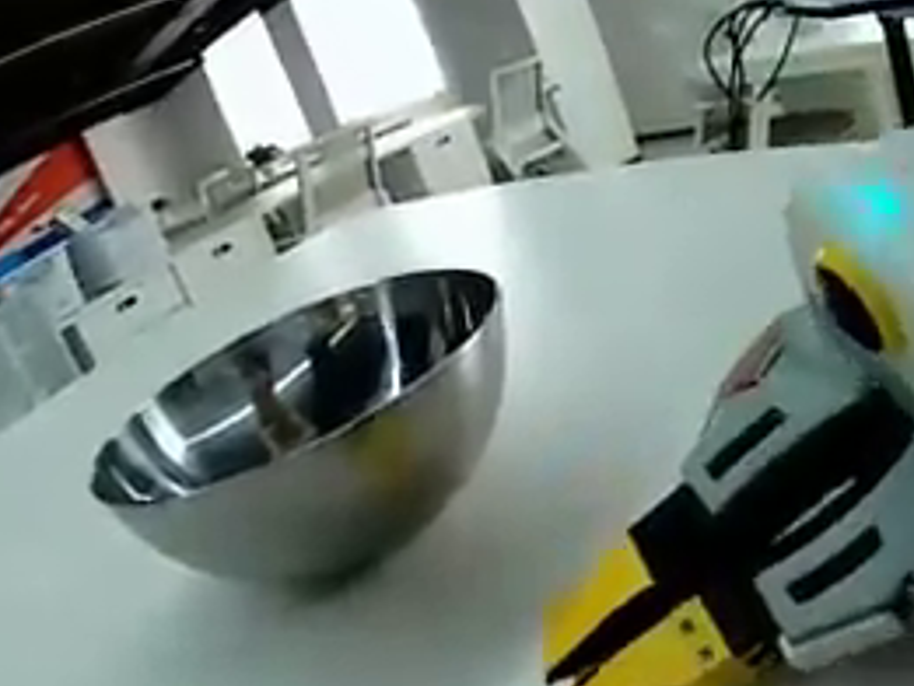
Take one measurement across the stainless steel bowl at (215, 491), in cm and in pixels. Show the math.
Physical size ≈ 15.6 cm
Opposite edges: (139, 534), (502, 352)
Size in pixels = √((502 - 139)² + (534 - 352)²) = 406 px
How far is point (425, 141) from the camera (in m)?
3.075
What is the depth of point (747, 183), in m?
0.661
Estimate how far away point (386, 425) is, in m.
0.254
